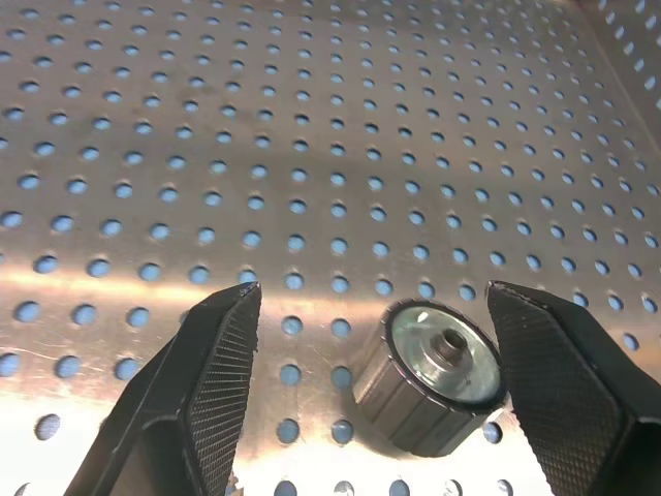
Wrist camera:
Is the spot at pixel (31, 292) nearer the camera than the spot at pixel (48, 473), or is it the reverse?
the spot at pixel (48, 473)

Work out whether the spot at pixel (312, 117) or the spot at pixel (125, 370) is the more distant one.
the spot at pixel (312, 117)

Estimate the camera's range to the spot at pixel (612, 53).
10.7 inches

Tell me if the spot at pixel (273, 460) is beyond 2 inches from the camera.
yes

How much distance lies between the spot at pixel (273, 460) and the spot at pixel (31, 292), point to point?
3.6 inches

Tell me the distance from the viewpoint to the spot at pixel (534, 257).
6.8 inches

